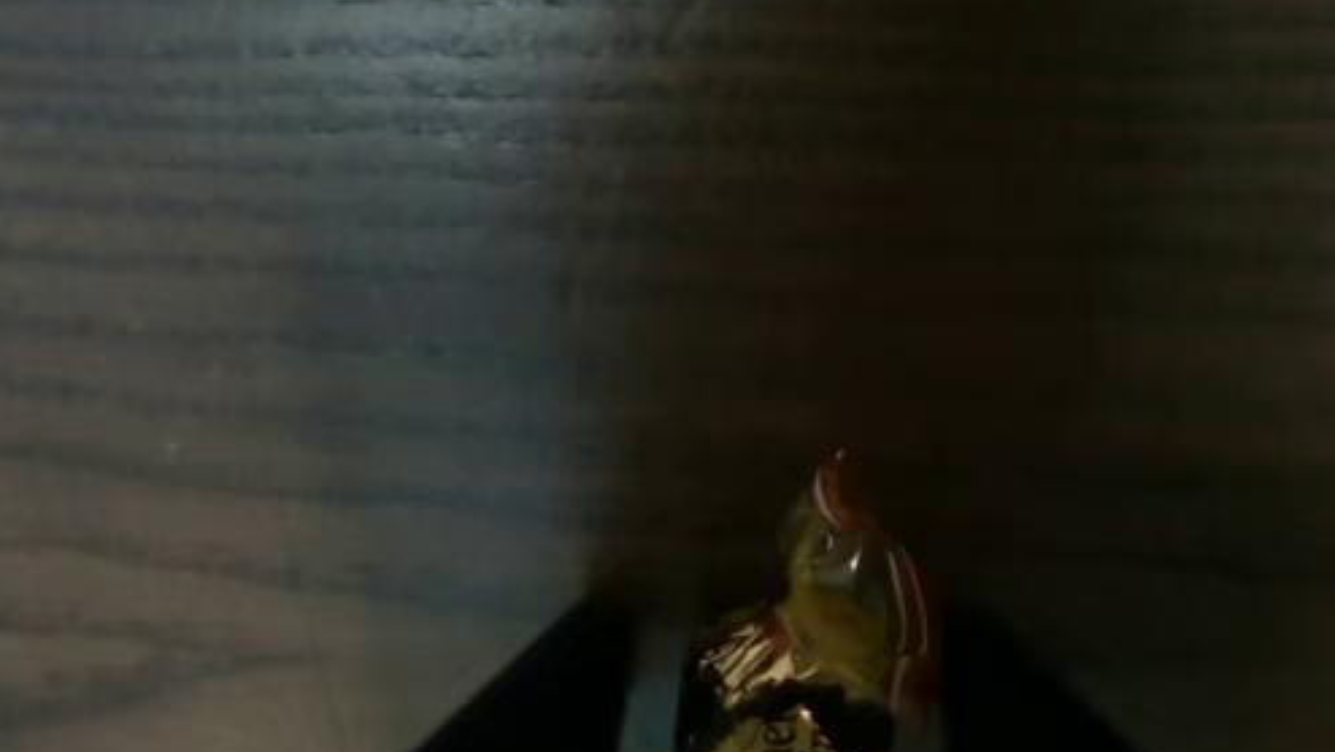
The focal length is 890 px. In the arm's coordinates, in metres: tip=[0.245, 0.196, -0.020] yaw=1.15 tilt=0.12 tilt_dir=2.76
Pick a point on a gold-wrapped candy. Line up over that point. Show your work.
Gold-wrapped candy: at (806, 666)
Where the gripper would land: (795, 605)
Error right in the picture ≈ 0.001 m
Error up in the picture ≈ 0.010 m, after correcting for the viewing angle (in raw pixels, the point is below the landing spot)
Picture right, in the arm's axes = (cos(yaw), sin(yaw)) = (cos(1.15), sin(1.15)) = (0.408, 0.913)
Picture up, in the arm's axes = (-sin(yaw), cos(yaw)) = (-0.913, 0.408)
Move = error right · picture right + error up · picture up = 0.001 · (0.408, 0.913) + 0.010 · (-0.913, 0.408) = (-0.009, 0.005) m
Goal = tip + move = (0.245, 0.196) + (-0.009, 0.005) = (0.236, 0.201) m
Length of the move = √((-0.009)² + 0.005²) = 0.010 m
Lined up already (within 0.02 m)? 0.010 < 0.02, so yes
